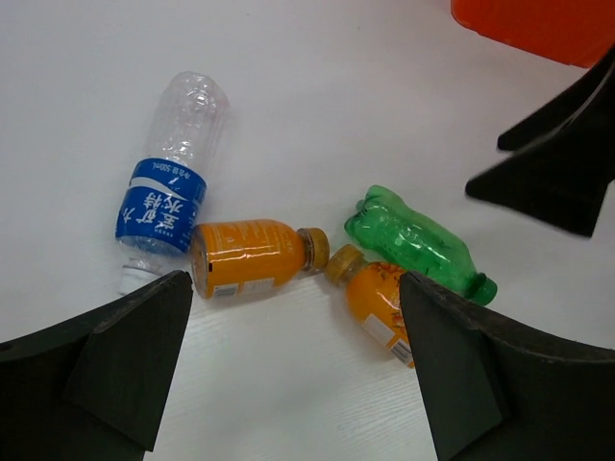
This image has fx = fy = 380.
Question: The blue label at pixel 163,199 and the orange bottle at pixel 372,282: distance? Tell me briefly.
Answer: They're about 18.6 centimetres apart.

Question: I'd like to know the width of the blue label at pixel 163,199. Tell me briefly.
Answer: Best guess: 5.7 centimetres.

